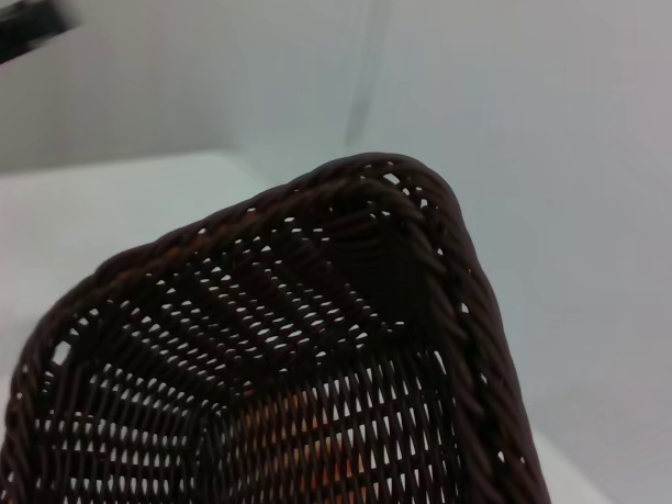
Find the depth of pixel (518, 33). (in metres)
Answer:
0.494m
Is the camera closer to pixel (200, 65) than to pixel (154, 180)? Yes or no?
Answer:
no
is pixel (646, 210) nearer to camera compared to pixel (231, 96)
Yes or no?
Answer:
yes
the depth at pixel (561, 497)? (in metres)
Answer:
0.502m
